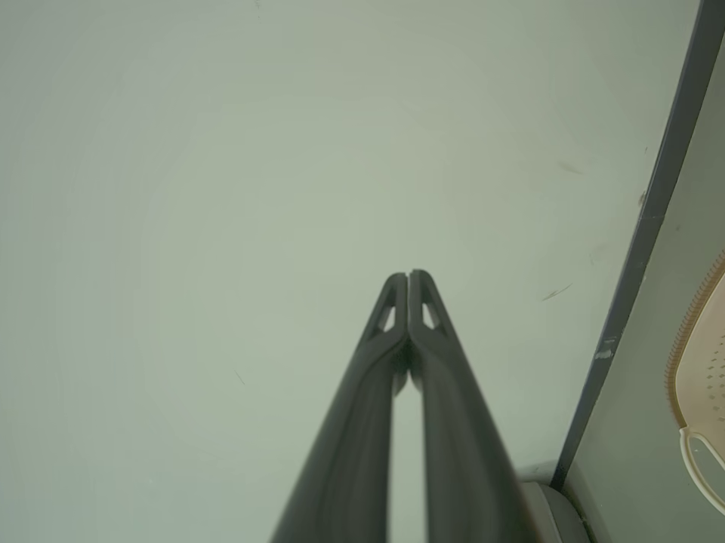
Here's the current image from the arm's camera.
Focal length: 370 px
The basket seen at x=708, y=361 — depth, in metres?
0.409
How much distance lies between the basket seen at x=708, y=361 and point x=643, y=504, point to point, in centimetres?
54.0
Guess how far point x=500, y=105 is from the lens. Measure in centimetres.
47.8
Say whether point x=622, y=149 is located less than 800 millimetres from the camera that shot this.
yep
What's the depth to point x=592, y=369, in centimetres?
83.0
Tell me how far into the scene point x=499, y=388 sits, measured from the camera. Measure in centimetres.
85.6
